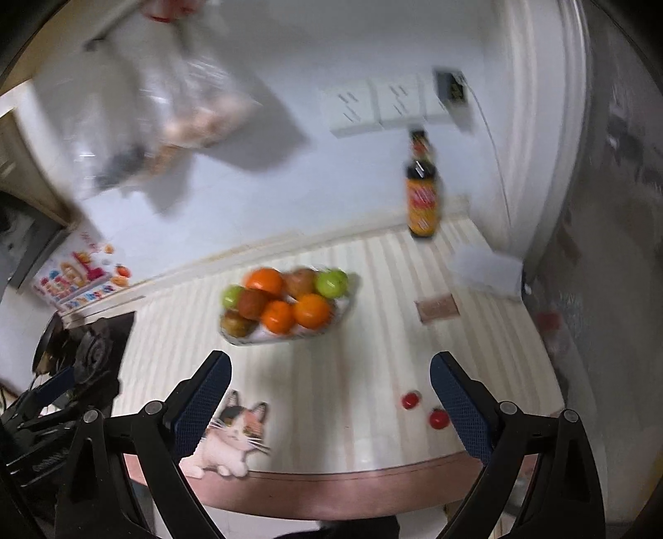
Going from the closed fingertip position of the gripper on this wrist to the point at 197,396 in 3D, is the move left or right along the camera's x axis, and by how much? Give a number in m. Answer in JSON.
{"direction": "left", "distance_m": 0.048}

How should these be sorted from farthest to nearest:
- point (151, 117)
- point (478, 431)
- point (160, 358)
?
point (160, 358) → point (151, 117) → point (478, 431)

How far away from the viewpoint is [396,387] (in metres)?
0.358

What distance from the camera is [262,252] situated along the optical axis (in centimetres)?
59.6

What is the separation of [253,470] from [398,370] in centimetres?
28.7

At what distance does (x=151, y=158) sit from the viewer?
32.5 cm

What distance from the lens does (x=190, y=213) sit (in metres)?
0.496

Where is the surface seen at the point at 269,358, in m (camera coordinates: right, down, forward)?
(-0.111, 0.138, 0.443)

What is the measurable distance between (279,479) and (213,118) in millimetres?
533

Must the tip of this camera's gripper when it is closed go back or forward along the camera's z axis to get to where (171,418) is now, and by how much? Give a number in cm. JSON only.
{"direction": "back", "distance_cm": 6.8}

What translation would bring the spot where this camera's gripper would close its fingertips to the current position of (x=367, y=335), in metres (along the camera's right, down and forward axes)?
(0.062, 0.055, 0.298)

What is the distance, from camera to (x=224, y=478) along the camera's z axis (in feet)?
1.005

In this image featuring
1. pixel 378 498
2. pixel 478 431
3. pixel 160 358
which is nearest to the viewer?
pixel 478 431

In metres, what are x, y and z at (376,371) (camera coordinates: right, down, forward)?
(0.072, 0.142, 0.383)

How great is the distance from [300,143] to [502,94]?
39.4 centimetres

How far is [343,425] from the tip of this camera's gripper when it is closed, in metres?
0.276

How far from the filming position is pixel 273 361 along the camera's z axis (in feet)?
1.433

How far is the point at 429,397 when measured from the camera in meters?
0.335

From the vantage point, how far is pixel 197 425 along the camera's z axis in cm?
7.2

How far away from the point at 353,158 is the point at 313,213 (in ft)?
0.496

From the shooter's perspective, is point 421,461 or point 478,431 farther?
point 421,461

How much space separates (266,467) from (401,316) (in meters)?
0.344

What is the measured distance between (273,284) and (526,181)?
509 mm

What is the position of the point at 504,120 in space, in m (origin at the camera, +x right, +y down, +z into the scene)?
(0.319, -0.295, 0.315)

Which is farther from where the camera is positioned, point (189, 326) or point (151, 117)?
point (189, 326)

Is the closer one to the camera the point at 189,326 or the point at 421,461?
the point at 421,461

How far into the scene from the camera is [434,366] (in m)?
0.102
